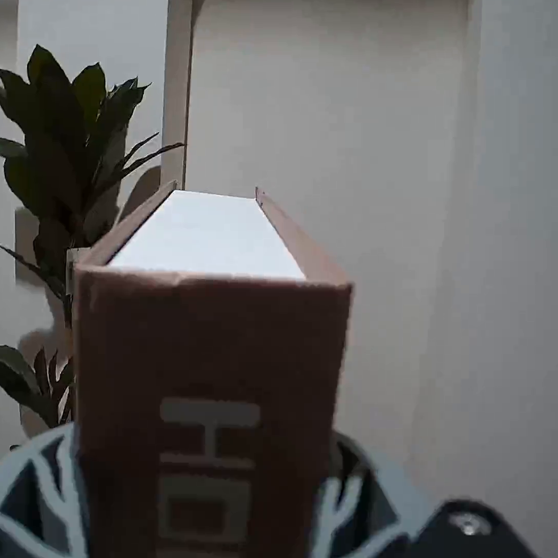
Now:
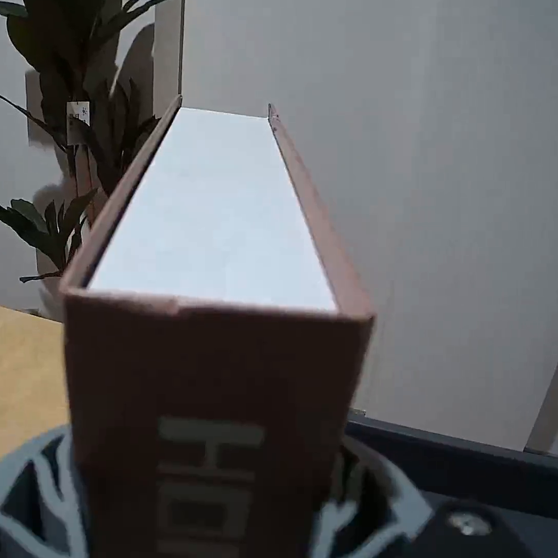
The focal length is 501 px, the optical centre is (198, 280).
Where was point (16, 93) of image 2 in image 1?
[6, 234]
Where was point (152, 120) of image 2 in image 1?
hidden
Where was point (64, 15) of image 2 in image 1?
[69, 160]
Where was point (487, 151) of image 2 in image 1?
[518, 298]
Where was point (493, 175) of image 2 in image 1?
[525, 322]
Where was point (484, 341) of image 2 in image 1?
[521, 491]
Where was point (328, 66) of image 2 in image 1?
[340, 207]
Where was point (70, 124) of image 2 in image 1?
[70, 272]
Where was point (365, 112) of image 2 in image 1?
[379, 254]
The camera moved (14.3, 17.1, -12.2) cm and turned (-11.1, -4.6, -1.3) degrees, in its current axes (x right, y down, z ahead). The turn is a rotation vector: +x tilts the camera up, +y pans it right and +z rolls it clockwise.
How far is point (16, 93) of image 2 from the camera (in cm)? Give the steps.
In image 1: (6, 234)
Lens distortion: too large to triangulate
Depth by eye ≈ 189.1 cm
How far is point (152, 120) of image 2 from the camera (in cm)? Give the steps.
In image 1: hidden, so can't triangulate
Depth by eye ≈ 152.7 cm
